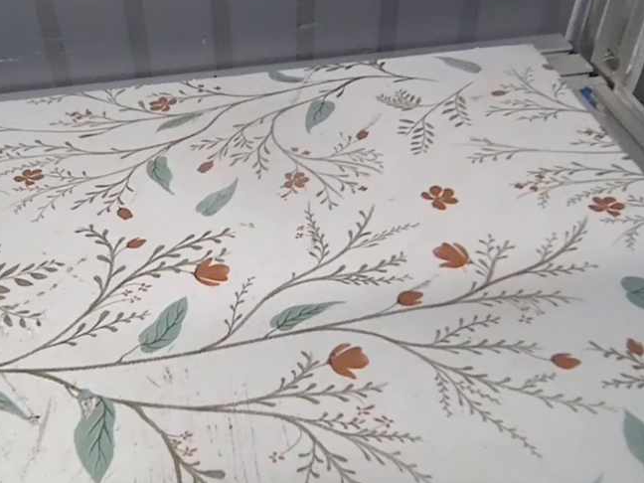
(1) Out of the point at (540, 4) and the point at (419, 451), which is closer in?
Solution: the point at (419, 451)
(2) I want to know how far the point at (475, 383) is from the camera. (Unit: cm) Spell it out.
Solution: twenty-five centimetres
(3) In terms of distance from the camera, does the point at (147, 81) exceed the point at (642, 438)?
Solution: yes
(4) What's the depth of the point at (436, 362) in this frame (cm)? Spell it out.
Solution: twenty-six centimetres
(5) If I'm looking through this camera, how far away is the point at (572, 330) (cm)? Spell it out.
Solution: twenty-eight centimetres
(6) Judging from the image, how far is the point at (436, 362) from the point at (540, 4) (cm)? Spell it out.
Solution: thirty-two centimetres
